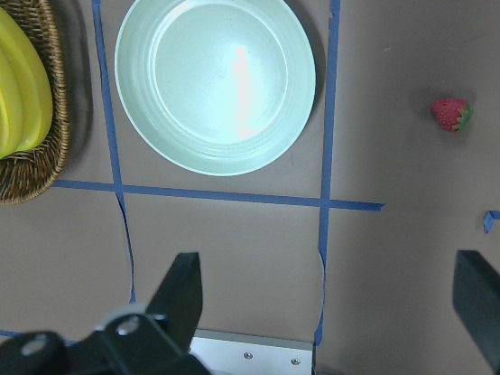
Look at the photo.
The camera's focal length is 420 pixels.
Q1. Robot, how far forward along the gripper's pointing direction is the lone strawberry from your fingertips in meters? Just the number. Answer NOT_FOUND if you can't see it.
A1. 0.235

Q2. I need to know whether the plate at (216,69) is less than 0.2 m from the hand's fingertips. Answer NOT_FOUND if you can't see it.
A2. No.

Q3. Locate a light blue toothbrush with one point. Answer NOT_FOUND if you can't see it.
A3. NOT_FOUND

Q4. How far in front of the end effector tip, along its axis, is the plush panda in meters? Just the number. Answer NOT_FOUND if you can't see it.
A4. NOT_FOUND

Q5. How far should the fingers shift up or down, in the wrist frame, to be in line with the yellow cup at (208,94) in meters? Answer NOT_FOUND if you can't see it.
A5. NOT_FOUND

